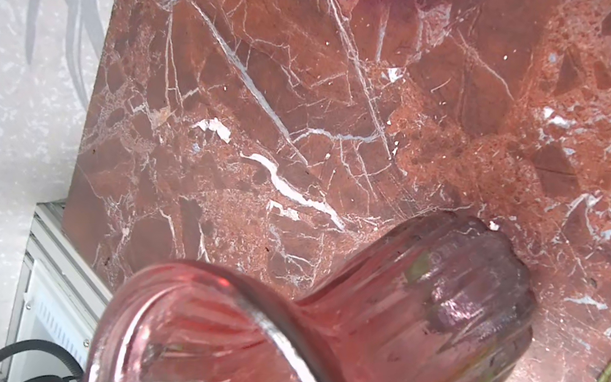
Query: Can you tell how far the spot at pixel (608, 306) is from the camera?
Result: 8.6 inches
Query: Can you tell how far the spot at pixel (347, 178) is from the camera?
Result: 12.8 inches
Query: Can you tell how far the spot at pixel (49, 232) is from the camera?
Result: 24.3 inches
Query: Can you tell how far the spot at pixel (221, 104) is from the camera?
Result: 16.1 inches
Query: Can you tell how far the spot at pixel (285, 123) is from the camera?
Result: 14.3 inches
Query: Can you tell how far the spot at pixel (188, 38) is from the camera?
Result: 17.2 inches
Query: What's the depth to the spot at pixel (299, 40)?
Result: 13.9 inches
